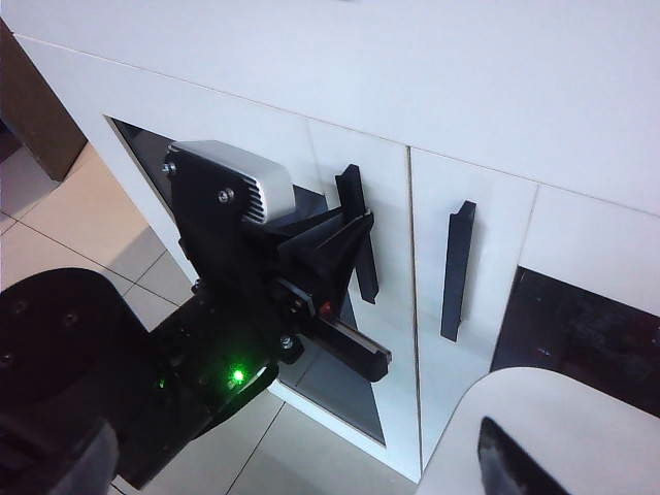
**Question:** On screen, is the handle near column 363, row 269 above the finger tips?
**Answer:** yes

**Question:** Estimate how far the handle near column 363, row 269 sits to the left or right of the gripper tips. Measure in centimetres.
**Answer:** 2.6 to the right

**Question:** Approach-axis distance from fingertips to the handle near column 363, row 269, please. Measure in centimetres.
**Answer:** 24.4

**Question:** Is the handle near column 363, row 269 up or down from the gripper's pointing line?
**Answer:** down

